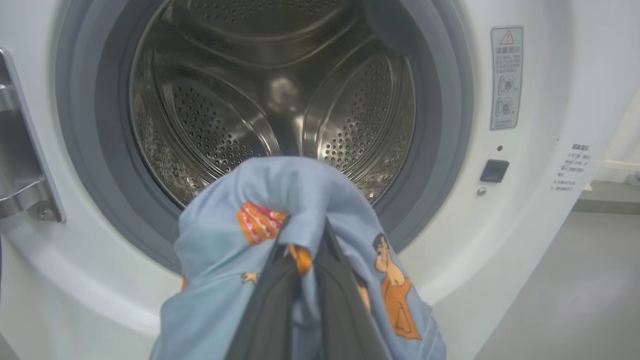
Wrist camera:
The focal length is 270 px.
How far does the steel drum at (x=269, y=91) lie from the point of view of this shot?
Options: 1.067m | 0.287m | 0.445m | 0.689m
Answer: 0.445m
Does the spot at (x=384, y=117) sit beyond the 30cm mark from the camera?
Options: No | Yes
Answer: Yes
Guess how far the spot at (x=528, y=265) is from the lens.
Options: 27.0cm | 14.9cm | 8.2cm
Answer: 27.0cm
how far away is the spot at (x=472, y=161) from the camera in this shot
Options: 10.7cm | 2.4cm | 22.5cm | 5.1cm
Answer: 22.5cm
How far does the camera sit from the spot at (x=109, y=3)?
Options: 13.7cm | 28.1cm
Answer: 13.7cm
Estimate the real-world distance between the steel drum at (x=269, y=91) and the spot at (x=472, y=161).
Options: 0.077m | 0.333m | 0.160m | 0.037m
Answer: 0.333m
